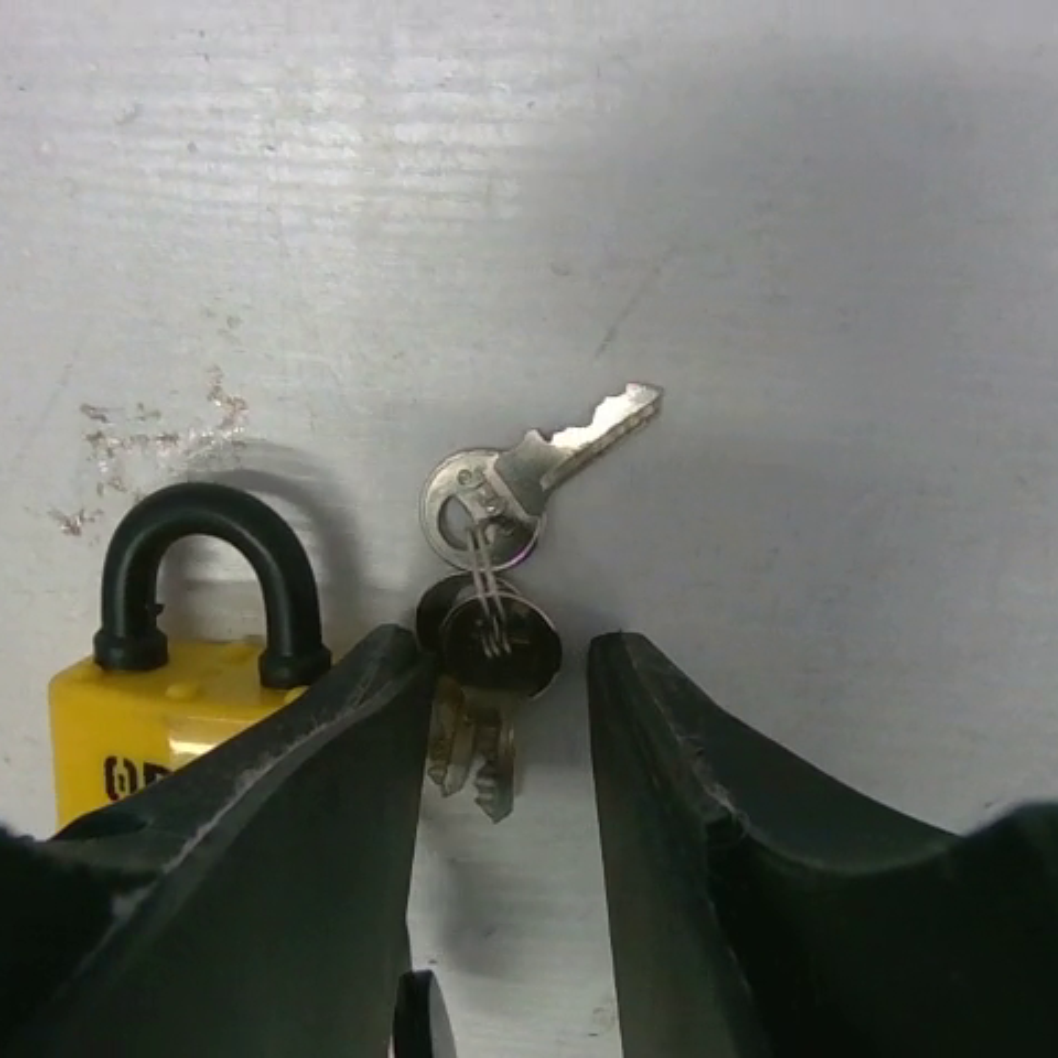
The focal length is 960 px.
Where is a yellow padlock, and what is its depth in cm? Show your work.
Position in the image: (157, 695)
Opposite edges: (50, 698), (303, 550)
Span in the image = √((303 − 50)² + (698 − 550)²) = 293 px
Real span ≈ 4.3 cm
Depth = focal length × real span ÷ span in the image = 960 × 4.3 ÷ 293 = 14.1 cm
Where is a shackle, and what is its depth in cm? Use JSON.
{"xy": [197, 508], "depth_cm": 13.8}
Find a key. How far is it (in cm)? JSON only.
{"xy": [488, 490], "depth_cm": 14.4}
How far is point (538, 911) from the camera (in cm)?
16.7
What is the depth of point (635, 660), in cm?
12.6
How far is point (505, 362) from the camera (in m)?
0.138
